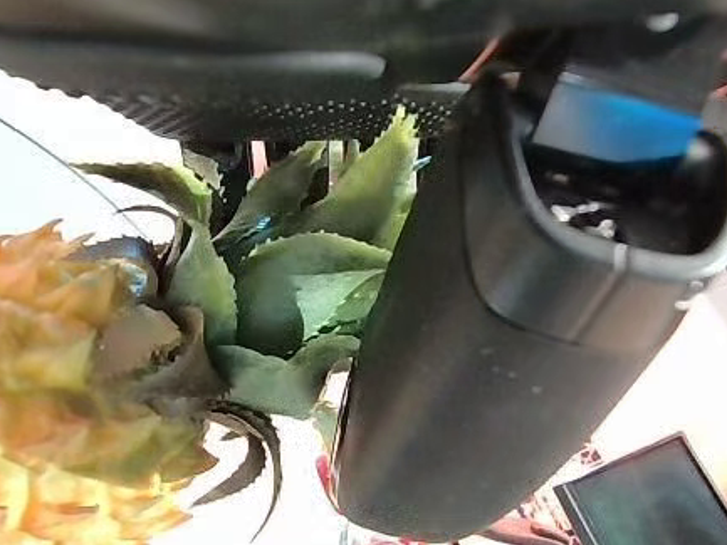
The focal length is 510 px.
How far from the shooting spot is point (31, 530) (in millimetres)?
81

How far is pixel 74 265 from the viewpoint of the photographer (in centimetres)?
8.5

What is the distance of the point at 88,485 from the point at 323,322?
4.9 centimetres

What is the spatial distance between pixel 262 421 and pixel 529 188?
2.57 inches

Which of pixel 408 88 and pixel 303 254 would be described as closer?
pixel 408 88

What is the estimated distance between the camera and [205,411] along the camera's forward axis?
0.091 meters

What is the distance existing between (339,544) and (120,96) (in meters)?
0.523

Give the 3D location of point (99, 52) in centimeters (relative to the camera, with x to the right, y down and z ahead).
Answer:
(-2.8, -2.3, 5.2)

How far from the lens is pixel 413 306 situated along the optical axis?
0.208ft

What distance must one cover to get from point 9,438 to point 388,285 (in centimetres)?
6.5

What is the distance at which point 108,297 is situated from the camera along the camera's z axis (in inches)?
3.33

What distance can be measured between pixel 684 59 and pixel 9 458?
106 millimetres

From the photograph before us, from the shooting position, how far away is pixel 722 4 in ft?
0.174

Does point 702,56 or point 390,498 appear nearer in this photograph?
point 702,56

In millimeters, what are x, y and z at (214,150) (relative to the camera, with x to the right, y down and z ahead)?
(-28, -23, 95)

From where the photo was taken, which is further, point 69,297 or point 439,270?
point 69,297

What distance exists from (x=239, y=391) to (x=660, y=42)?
0.256 ft

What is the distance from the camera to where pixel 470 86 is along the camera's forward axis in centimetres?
6.1

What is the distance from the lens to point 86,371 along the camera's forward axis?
8.2 cm

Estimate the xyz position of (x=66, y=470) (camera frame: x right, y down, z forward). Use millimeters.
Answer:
(-50, 33, 82)

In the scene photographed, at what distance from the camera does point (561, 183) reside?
5.9 cm
